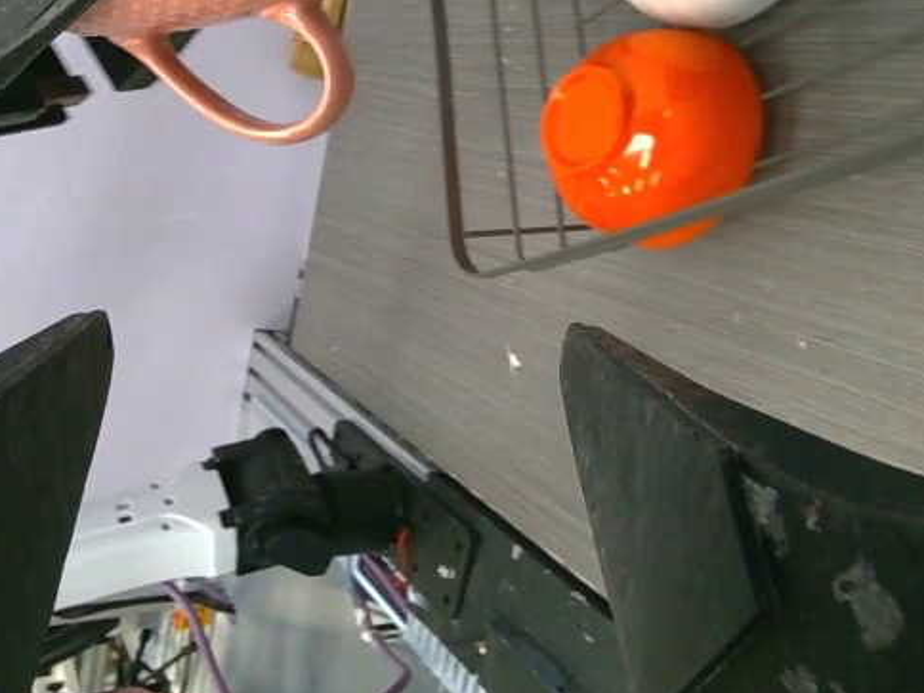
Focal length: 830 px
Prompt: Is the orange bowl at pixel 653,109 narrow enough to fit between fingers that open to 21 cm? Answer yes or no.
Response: yes

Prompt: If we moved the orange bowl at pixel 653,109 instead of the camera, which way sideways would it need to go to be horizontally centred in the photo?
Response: left

